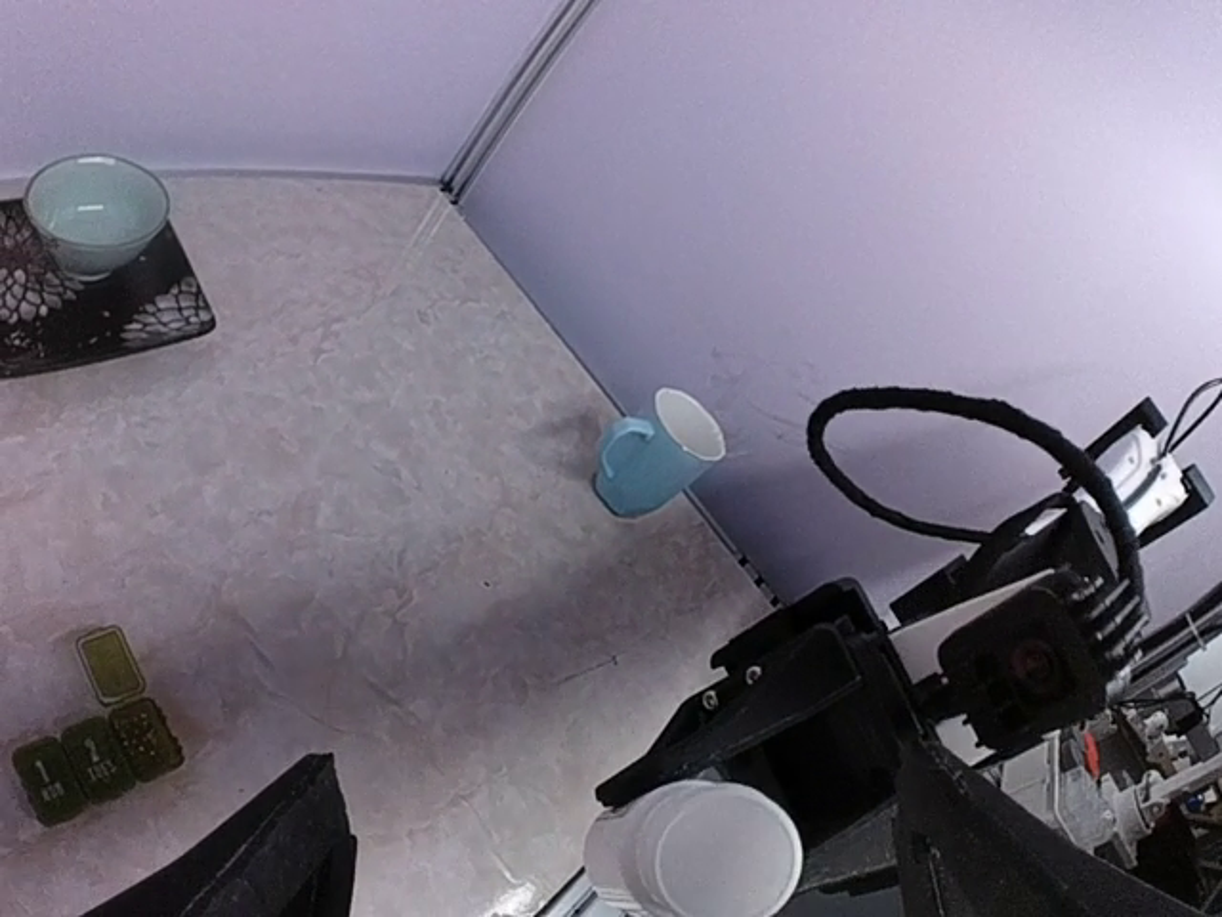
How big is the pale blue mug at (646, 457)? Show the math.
Real size ≈ 12.7 cm
Opposite edges: (598, 492), (709, 413)
Size in pixels = sqrt((709 - 598)^2 + (492 - 413)^2) = 136 px
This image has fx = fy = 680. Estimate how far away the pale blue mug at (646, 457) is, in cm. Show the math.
Depth = focal length * real size / size in pixels = 680 * 12.7 / 136 = 63.5 cm
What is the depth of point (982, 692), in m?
0.147
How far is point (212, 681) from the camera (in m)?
0.322
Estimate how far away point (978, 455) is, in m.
0.633
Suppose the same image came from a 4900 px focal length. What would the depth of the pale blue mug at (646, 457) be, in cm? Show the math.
Depth = focal length * real size / size in pixels = 4900 * 12.7 / 136 = 457.6 cm
